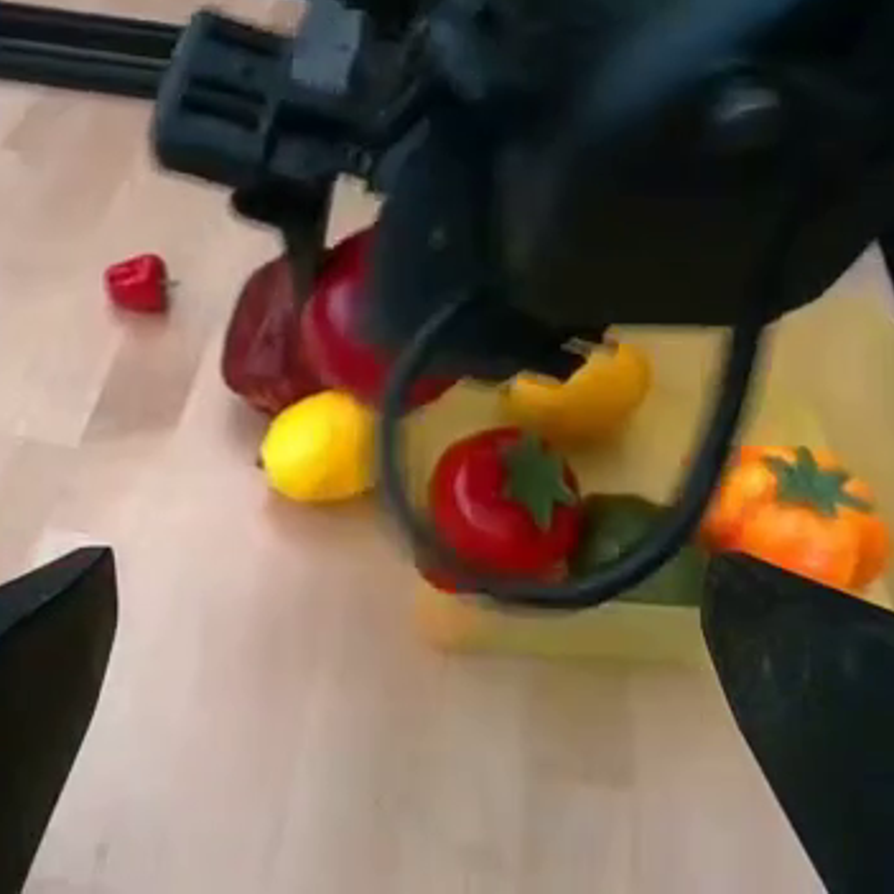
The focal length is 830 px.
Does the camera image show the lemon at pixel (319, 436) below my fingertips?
No.

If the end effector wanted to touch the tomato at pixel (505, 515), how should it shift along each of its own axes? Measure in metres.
Move 0.06 m right, 0.09 m down and 0.22 m forward.

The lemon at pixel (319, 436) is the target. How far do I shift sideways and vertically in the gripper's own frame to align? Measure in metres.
The in-plane displacement from the gripper axis to the lemon at pixel (319, 436) amounts to 0.02 m left and 0.07 m down.

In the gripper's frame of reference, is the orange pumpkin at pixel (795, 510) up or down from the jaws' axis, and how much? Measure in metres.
It's 0.09 m down in the gripper's frame.

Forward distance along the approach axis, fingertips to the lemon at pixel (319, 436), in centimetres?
Approx. 27 cm.

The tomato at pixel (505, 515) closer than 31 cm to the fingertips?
Yes.

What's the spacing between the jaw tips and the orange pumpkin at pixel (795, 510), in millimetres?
308 mm, roughly.

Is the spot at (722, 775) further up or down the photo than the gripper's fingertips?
The spot at (722, 775) is further down in the photo.

